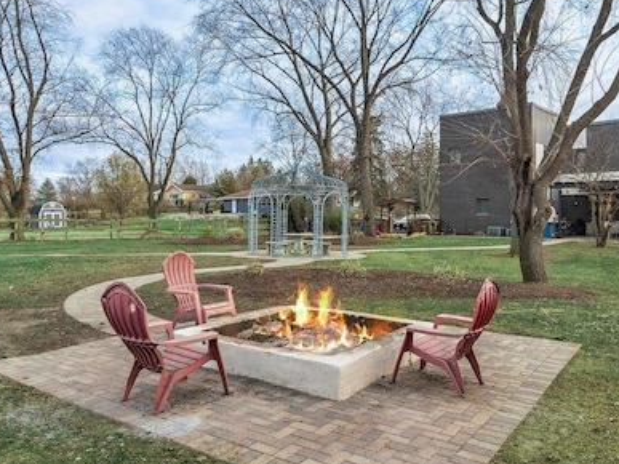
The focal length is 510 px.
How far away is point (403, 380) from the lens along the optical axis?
4657 millimetres

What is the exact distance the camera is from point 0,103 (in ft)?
88.7

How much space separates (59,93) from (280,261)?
20055 mm

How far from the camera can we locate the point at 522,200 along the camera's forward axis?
952 centimetres

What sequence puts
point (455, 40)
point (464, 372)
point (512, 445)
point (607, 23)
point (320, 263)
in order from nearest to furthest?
point (512, 445), point (464, 372), point (607, 23), point (455, 40), point (320, 263)

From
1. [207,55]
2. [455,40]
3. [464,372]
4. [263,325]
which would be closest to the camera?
[464,372]

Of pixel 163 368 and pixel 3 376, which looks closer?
pixel 163 368

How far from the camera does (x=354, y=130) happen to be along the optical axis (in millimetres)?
26561

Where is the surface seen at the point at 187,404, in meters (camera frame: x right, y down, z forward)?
(-0.92, 1.31, 4.14)

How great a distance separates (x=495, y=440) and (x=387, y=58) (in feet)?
72.7

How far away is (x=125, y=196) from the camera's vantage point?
4335cm

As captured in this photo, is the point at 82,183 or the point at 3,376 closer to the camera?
the point at 3,376

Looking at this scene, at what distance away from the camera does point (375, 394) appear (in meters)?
4.28

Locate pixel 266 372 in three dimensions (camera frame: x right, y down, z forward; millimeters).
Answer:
(-361, 1189, 4569)

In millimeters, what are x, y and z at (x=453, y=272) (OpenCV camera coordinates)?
(2952, 815, 10435)

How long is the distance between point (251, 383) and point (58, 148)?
28.4 m

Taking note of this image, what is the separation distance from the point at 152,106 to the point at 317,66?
16339 mm

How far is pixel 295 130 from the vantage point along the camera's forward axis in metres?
29.4

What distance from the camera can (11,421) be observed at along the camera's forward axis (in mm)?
3912

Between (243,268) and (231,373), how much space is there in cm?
854

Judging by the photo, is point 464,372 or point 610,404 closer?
point 610,404

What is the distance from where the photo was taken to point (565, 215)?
89.9ft

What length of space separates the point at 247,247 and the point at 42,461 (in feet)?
57.4
